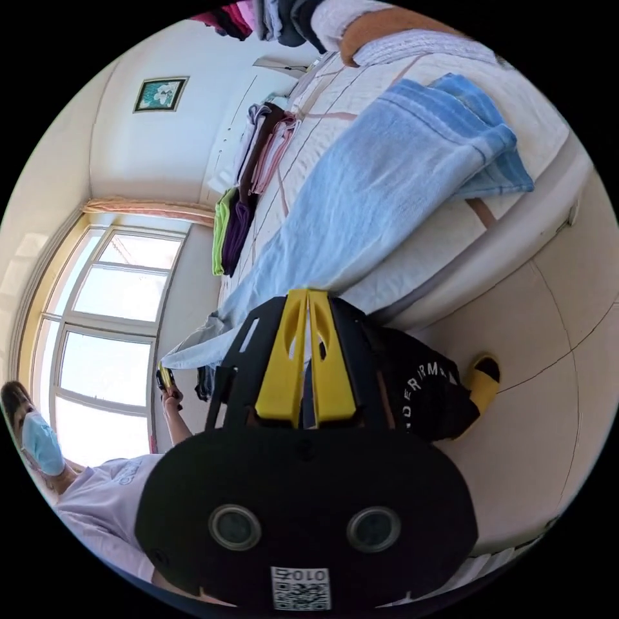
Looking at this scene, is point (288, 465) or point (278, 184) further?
point (278, 184)

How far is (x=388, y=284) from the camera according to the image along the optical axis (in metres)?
0.18

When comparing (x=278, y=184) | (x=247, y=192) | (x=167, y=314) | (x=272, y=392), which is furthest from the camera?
(x=167, y=314)

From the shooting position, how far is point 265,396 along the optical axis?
0.06m

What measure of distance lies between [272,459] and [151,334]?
193.9cm

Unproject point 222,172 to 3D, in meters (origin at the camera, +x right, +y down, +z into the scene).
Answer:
(-1.062, -1.749, 1.644)

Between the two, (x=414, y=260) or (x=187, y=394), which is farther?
(x=187, y=394)

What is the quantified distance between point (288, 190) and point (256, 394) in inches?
14.49

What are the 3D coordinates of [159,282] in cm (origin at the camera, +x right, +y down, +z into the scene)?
(-166.0, -37.1, 157.8)

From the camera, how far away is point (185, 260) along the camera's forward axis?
165.5 cm

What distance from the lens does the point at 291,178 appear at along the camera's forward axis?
0.30m

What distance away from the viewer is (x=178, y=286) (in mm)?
1517

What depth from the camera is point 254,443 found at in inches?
1.80

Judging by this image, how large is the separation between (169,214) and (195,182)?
516 mm

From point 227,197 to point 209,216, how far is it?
5.691ft

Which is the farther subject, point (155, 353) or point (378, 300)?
point (155, 353)

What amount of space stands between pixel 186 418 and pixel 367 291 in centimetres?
160.8

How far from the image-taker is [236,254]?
746 millimetres

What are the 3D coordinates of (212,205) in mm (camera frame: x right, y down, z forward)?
(-1301, -1478, 1951)

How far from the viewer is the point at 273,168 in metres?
0.47

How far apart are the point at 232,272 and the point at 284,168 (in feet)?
1.88

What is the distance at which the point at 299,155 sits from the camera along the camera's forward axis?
0.29m

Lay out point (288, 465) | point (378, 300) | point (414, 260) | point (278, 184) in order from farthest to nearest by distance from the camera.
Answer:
point (278, 184), point (378, 300), point (414, 260), point (288, 465)
